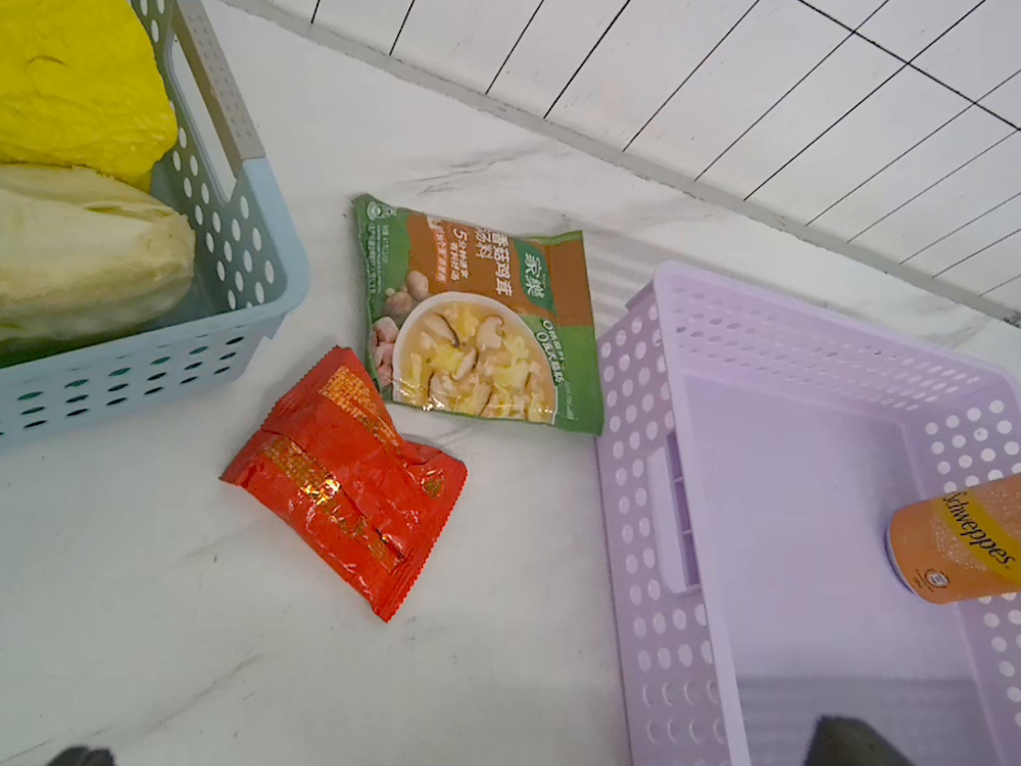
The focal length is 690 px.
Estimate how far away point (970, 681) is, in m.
0.457
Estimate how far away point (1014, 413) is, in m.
0.465
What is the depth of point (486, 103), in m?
0.509
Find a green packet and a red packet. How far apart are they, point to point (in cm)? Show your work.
Green packet: at (475, 297), depth ≈ 39.7 cm
Red packet: at (366, 489), depth ≈ 31.8 cm
Gap across the image ≈ 10.8 cm
Depth gap = 39.7 - 31.8 = 7.9 cm
Straight-line distance = √(gap across the image² + depth gap²) = √(10.8² + 7.9²) = 13.4 cm
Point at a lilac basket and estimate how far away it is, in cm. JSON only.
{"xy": [788, 421], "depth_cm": 48.9}
